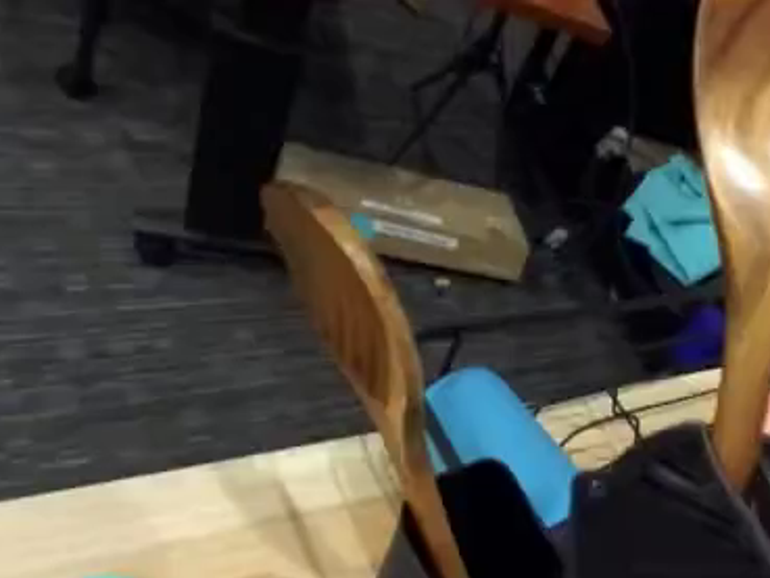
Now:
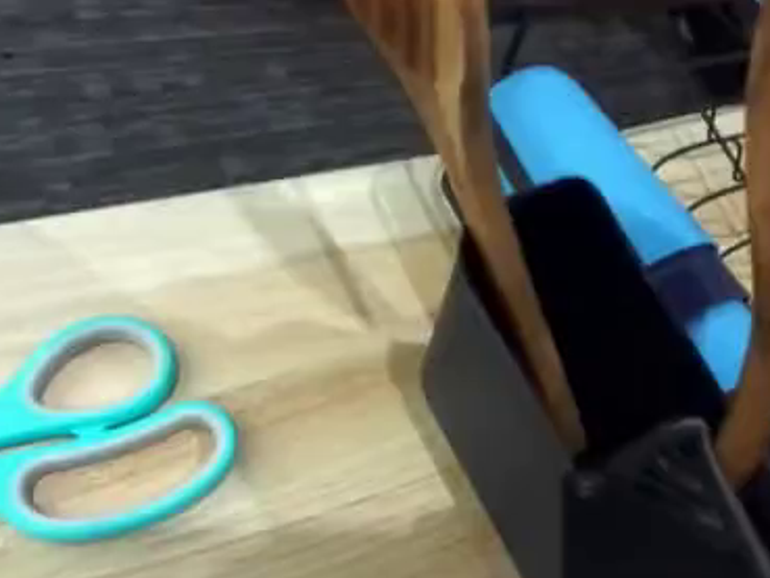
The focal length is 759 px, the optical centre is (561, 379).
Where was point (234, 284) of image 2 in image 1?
[207, 545]
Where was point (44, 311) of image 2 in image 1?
[43, 573]
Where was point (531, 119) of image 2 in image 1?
[461, 411]
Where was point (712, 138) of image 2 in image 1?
[618, 412]
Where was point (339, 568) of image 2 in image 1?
out of view
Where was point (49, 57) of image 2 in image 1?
[31, 325]
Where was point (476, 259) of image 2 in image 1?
[414, 527]
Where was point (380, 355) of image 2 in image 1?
out of view
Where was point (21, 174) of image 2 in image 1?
out of view
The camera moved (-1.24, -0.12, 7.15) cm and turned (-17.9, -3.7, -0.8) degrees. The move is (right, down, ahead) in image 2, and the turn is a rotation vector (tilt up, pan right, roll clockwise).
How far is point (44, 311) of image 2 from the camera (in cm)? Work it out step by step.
In image 1: (43, 573)
Lens distortion: small
With the camera's turn undone = (43, 573) rotated by (17.9, 3.7, 0.8) degrees = (124, 322)
Parallax in x = 124 - 44 = 80 px
Pixels from centre = 124 - 561 = -437 px
Depth = (focal length * move right - pixels from centre * move ahead) / parallax = (759 * (-1.24) - (-437) * 7.15) / 80 = (-941.16 - (-3124.55)) / 80 = 2183.39 / 80 = 27.3 cm
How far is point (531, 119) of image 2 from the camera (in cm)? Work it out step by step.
In image 1: (461, 411)
Lens distortion: small
With the camera's turn undone = (461, 411) rotated by (17.9, 3.7, 0.8) degrees = (509, 168)
Parallax in y = 168 - 119 = 49 px
Pixels from centre = 168 - 379 = -211 px
Depth = (focal length * move down - pixels from centre * move ahead) / parallax = (759 * (-0.12) - (-211) * 7.15) / 49 = (-91.08 - (-1508.65)) / 49 = 1417.57 / 49 = 28.9 cm
